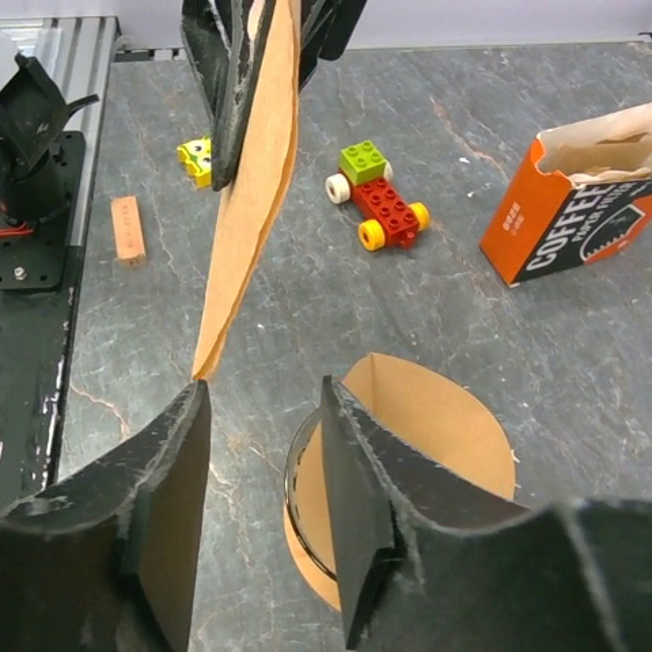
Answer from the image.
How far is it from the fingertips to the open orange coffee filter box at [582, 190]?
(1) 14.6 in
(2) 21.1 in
(1) 14.6 in
